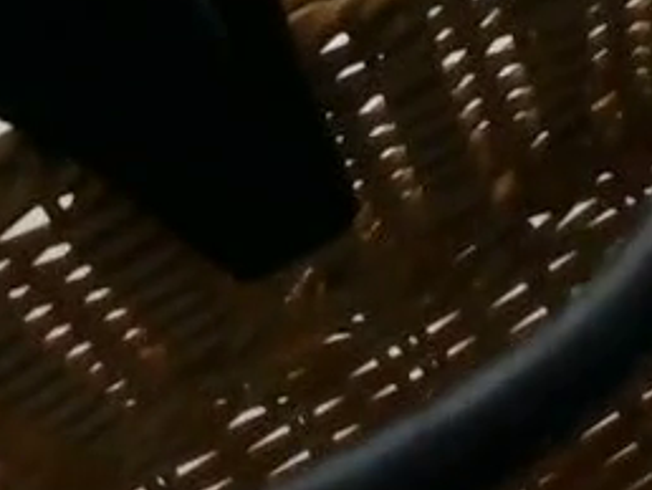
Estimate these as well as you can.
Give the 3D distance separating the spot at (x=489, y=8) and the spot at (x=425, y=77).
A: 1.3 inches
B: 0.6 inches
B
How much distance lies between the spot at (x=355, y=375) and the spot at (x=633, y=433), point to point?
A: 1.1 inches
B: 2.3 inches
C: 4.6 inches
B
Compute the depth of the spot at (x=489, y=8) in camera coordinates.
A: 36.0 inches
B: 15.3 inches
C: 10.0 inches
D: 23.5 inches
C
